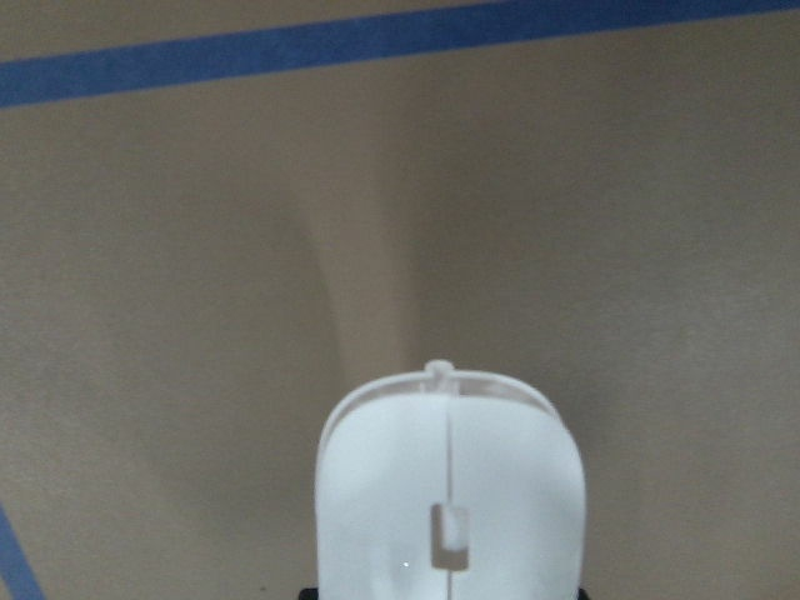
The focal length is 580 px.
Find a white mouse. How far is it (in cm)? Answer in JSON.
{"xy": [451, 493], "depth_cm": 12.5}
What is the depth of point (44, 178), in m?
0.150
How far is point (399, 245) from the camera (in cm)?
16.8
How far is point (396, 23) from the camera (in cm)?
14.4
